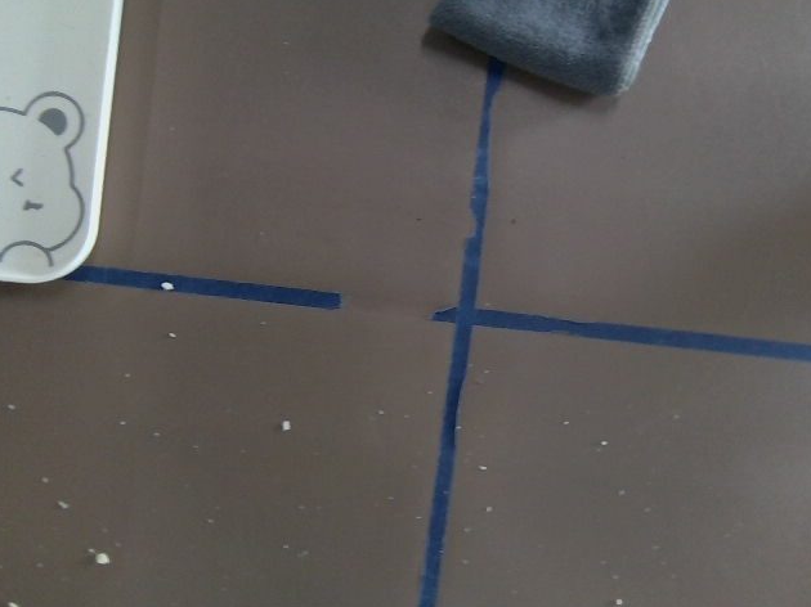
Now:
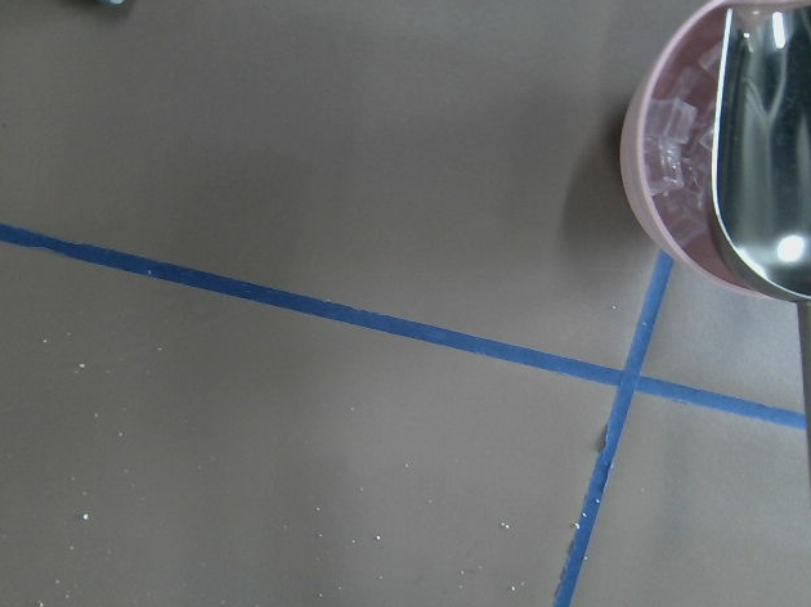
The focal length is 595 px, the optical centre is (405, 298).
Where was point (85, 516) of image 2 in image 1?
[618, 600]
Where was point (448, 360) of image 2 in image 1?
out of view
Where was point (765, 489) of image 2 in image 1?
out of view
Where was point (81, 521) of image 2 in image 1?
[615, 606]
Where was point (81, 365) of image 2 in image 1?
[603, 443]
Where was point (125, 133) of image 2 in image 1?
[625, 212]
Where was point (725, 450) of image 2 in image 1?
out of view
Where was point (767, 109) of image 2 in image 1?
out of view
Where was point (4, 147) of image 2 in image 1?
[516, 240]
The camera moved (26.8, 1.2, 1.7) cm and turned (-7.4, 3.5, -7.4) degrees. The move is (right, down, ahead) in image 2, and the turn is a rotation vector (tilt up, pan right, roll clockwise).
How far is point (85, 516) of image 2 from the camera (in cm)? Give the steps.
Match in image 1: (618, 600)
Lens distortion: small
Corrected for the turn = (618, 600) rotated by (7.4, -3.5, 7.4) degrees = (535, 525)
Disparity in x = 535 - 85 = 450 px
Pixels from centre = 535 - 405 = 130 px
Depth = (focal length * move right - pixels from centre * move ahead) / disparity = (595 * 26.8 - 130 * 1.7) / 450 = (15946 - 221) / 450 = 15725 / 450 = 34.9 cm
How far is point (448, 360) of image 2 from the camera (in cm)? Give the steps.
Match in image 1: out of view, so can't triangulate
Estimated depth ≈ 35.1 cm
